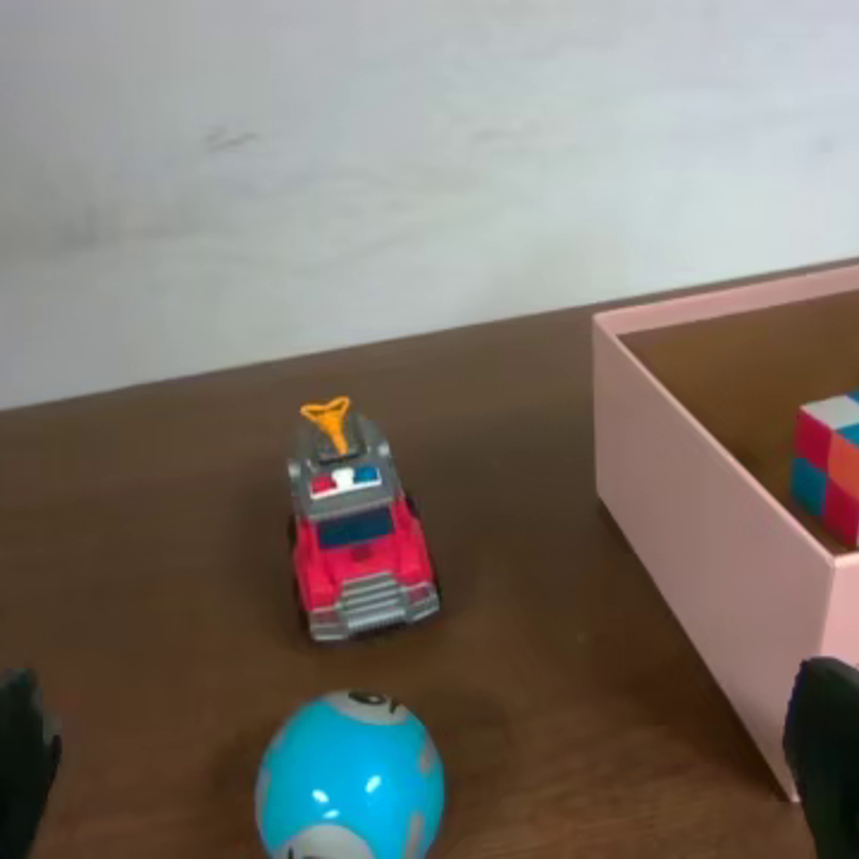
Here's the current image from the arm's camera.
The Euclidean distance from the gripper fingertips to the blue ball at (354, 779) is 14.9cm.
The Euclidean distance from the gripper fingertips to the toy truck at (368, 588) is 23.5cm.
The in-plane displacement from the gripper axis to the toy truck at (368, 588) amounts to 2.4cm to the left and 13.1cm down.
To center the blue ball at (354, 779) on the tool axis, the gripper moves 2.0cm to the left and 11.9cm down.
